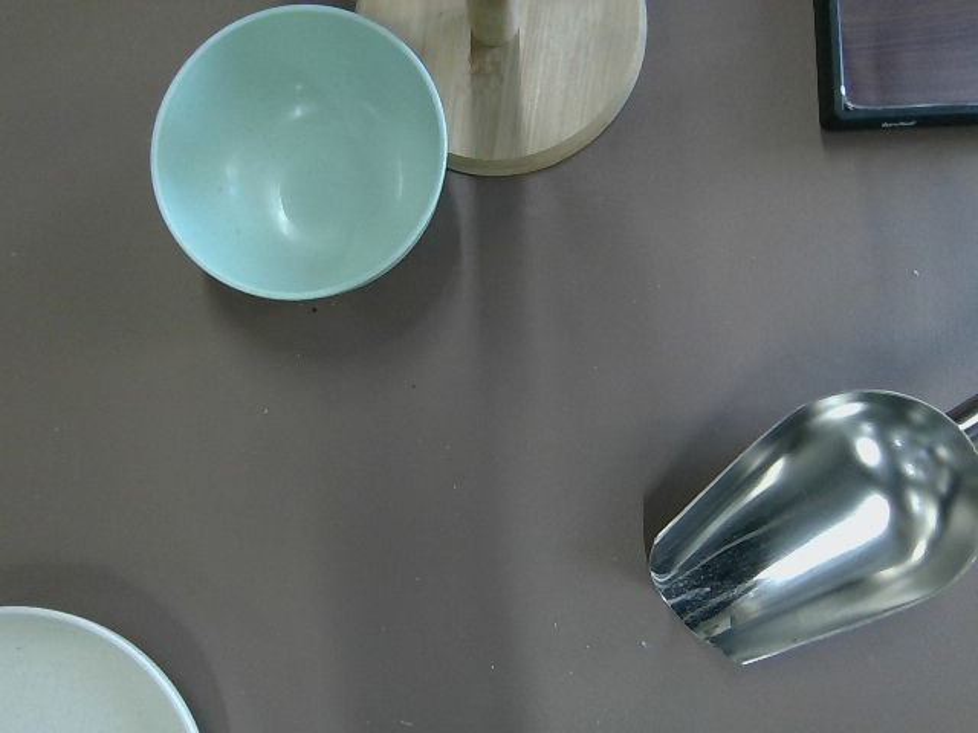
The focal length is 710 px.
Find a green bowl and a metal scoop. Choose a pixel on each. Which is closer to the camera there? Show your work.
Green bowl: at (300, 153), depth ≈ 36.0 cm
Metal scoop: at (841, 519), depth ≈ 31.5 cm
Compare the depths: 31.5 < 36.0
Answer: metal scoop
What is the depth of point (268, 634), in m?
0.358
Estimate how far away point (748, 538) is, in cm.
32.1
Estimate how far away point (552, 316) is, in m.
0.357
